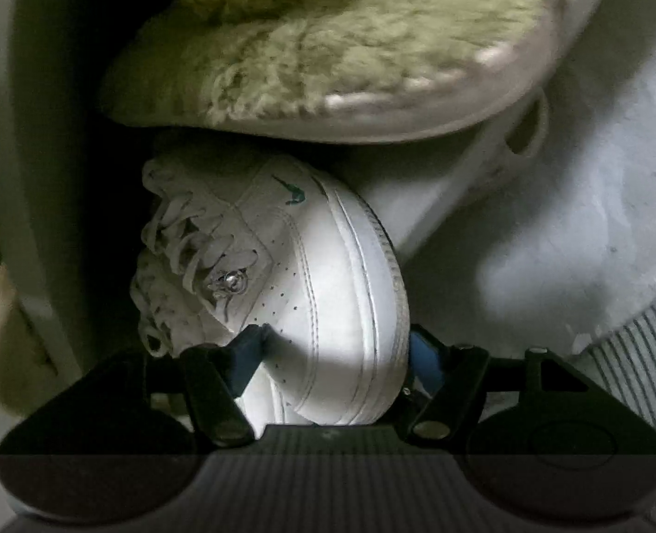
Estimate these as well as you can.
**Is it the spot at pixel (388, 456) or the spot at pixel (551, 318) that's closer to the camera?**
The spot at pixel (388, 456)

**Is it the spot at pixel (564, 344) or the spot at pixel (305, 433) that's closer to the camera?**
The spot at pixel (305, 433)

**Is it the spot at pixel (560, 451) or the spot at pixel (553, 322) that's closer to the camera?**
The spot at pixel (560, 451)

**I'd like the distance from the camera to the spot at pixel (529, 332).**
0.255 m

